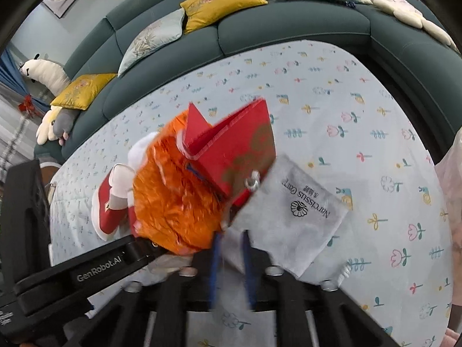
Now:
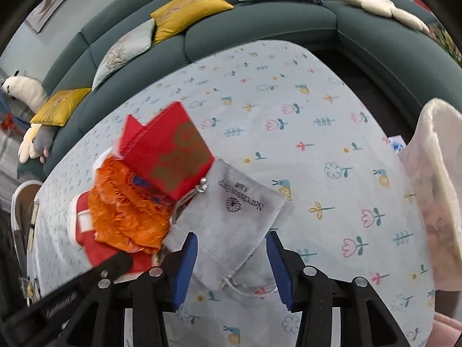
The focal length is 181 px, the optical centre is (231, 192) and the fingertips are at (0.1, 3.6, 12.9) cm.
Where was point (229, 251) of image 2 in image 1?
[291, 258]
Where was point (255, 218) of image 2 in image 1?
[320, 225]
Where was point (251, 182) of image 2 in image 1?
[320, 188]
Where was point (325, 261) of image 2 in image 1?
[376, 270]
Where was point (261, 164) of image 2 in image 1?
[324, 170]
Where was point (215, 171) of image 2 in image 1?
[280, 170]
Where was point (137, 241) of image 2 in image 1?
[188, 240]
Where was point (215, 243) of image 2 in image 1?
[277, 249]
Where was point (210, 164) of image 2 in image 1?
[272, 162]
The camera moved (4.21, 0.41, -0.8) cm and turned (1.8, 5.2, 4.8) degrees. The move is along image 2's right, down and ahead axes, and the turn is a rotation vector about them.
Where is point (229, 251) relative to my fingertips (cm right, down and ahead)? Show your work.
In image 1: (291, 258)
Lens distortion: too large to triangulate
Estimated depth ≈ 14.6 cm
Right of the camera ≈ -0.1 cm
Down from the camera ≈ 4.9 cm
Offset = (right, down, depth) - fingertips = (-0.1, 4.9, 14.6) - (0.1, 3.6, 12.9) = (-0.2, 1.3, 1.7) cm
Is that point where the fingertips would close? maybe
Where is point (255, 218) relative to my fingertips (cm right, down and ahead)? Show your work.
In image 1: (320, 225)
Lens distortion: too large to triangulate
Estimated depth ≈ 14.8 cm
Right of the camera = (x - centre x) * depth / focal length = (255 - 231) * 14.8 / 181 = 2.0 cm
Down from the camera = (y - centre y) * depth / focal length = (218 - 192) * 14.8 / 181 = 2.1 cm
Offset = (right, down, depth) - fingertips = (2.0, 2.1, 14.8) - (0.1, 3.6, 12.9) = (1.9, -1.5, 1.9) cm
Is that point where the fingertips would close? no
